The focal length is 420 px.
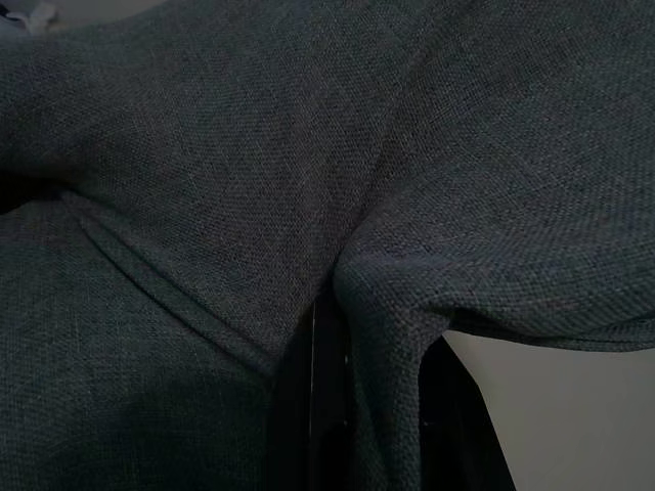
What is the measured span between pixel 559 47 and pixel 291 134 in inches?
2.41

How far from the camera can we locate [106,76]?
0.10 meters

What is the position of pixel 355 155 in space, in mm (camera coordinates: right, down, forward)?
(6, -19, 94)

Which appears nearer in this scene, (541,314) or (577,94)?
(541,314)

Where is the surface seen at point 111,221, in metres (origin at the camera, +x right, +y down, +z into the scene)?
(-0.052, -0.004, 0.100)

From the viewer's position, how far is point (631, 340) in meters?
0.07

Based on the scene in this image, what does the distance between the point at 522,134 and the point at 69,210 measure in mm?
109

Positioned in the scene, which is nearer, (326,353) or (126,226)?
(326,353)

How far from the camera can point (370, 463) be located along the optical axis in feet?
0.22

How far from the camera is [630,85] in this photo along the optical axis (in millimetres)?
82

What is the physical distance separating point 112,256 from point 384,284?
0.221ft

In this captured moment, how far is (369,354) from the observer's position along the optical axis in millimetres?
69

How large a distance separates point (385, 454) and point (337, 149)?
0.06 meters

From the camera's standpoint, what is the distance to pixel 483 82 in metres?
0.09

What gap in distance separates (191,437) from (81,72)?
8.6cm

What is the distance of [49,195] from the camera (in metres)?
0.11

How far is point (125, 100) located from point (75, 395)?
0.212ft

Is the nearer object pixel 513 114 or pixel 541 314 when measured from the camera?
pixel 541 314

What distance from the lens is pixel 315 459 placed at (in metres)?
0.06

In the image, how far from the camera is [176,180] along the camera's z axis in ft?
0.31

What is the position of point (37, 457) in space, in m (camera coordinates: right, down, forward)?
(-0.054, 0.041, 0.078)
